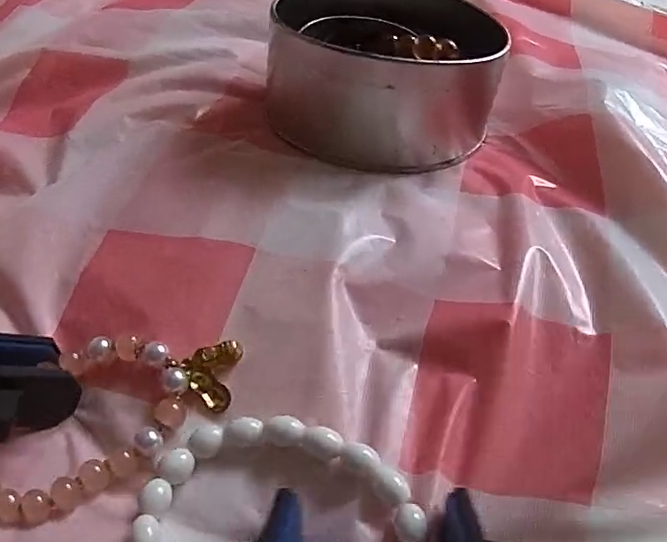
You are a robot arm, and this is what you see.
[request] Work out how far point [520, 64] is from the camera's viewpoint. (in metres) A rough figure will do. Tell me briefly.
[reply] From where the picture was taken, point [520, 64] is about 0.25 m away.
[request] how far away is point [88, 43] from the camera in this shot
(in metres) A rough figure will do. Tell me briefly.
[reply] Measured from the camera, point [88, 43] is 0.26 m away.
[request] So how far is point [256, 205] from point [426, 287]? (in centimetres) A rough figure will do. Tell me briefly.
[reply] The direct distance between point [256, 205] and point [426, 287] works out to 7 cm.
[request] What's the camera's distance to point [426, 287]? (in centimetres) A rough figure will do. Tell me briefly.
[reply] Seen from the camera, point [426, 287] lies at a depth of 16 cm.
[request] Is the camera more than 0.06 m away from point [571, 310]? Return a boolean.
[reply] True
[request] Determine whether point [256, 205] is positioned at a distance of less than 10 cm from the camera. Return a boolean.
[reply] False
